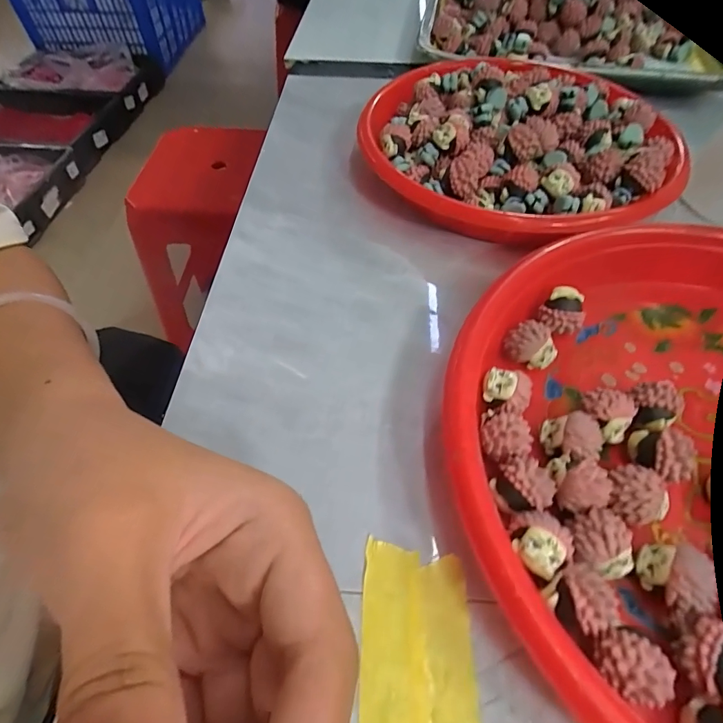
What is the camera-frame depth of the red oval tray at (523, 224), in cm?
27.4
